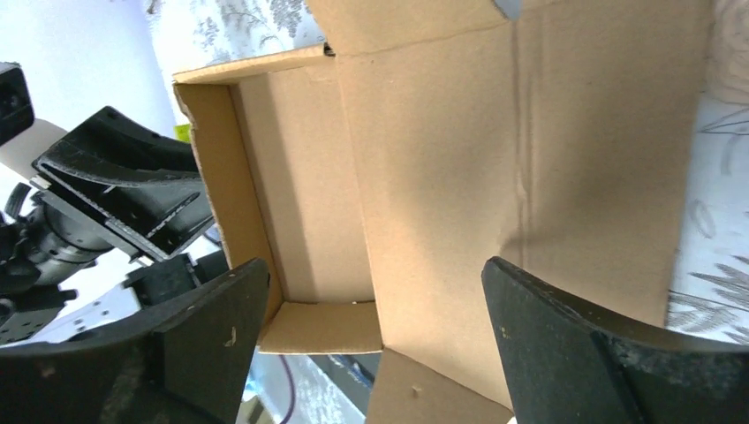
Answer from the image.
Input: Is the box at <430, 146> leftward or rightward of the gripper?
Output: Right
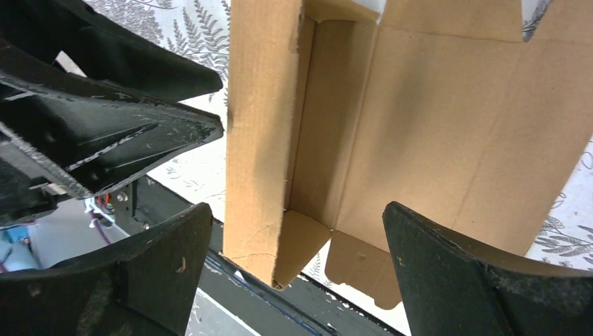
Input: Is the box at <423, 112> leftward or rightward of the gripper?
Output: Right
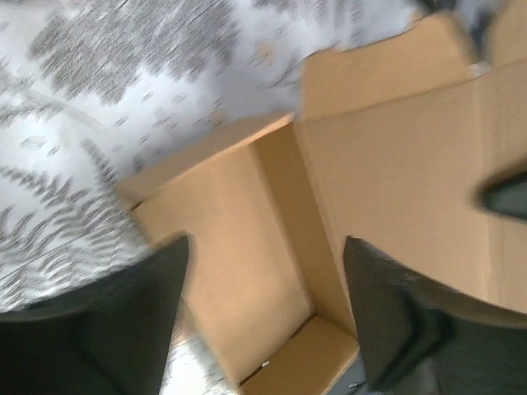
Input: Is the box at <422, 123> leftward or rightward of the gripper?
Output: Right
